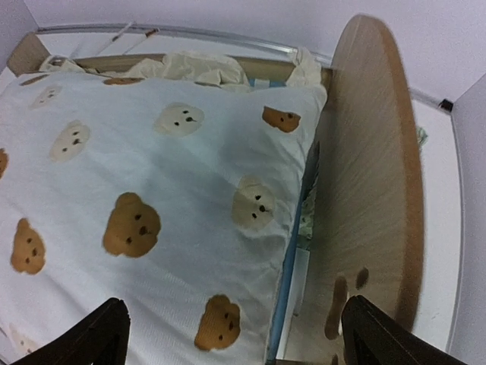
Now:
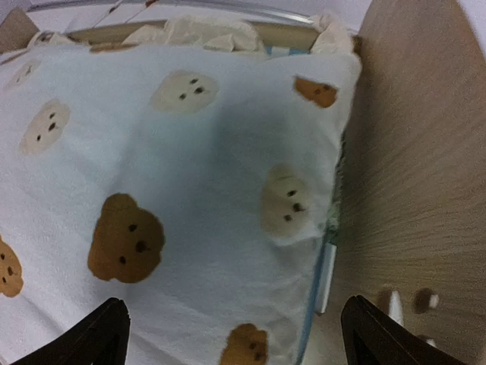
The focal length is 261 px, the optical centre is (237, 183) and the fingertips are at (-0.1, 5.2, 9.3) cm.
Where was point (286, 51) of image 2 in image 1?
[267, 83]
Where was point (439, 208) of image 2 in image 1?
[372, 203]
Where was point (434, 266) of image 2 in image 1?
[369, 249]
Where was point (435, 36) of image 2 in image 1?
[375, 69]
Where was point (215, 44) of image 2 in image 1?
[205, 79]
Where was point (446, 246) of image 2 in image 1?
[376, 232]
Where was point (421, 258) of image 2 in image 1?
[362, 245]
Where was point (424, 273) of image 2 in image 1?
[362, 256]
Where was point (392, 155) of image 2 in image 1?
[347, 167]
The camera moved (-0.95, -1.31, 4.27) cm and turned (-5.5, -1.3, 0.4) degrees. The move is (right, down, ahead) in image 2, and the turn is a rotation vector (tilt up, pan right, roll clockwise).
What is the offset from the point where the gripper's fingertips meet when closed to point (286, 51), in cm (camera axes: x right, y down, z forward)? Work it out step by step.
In image 1: (267, 83)
Lens distortion: too large to triangulate
Estimated depth ≈ 26.0 cm
Right of the camera ≈ 5.4 cm
Down from the camera ≈ -14.5 cm
Offset = (right, down, depth) − fingertips = (5.4, -14.5, 26.0) − (-0.1, 5.2, 9.3) = (5.5, -19.7, 16.7) cm
Between the fingers? no
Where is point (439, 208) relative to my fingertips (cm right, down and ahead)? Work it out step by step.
In image 1: (372, 203)
Lens distortion: too large to triangulate
Estimated depth ≈ 9.2 cm
Right of the camera ≈ 9.0 cm
Down from the camera ≈ 1.1 cm
Offset = (right, down, depth) − fingertips = (9.0, 1.1, 9.2) − (-0.1, 5.2, 9.3) = (9.1, -4.1, -0.1) cm
Between the fingers? no
